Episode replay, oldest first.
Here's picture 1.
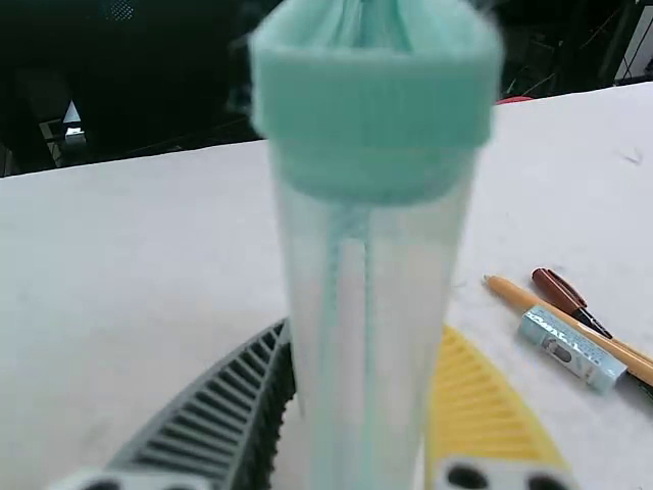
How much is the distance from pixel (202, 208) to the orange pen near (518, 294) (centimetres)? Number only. 27.0
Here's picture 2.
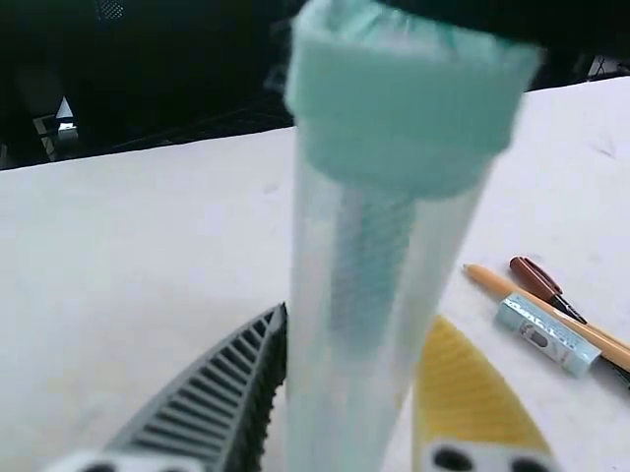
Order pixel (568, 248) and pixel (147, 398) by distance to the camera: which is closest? pixel (147, 398)
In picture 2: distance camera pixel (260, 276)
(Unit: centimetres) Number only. 33.7
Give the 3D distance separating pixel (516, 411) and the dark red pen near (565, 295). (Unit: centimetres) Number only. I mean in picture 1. 25.7
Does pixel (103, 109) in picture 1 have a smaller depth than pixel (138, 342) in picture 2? No
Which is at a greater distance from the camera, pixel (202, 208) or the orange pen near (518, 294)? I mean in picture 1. pixel (202, 208)
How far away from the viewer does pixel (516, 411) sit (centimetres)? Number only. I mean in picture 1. 9.5
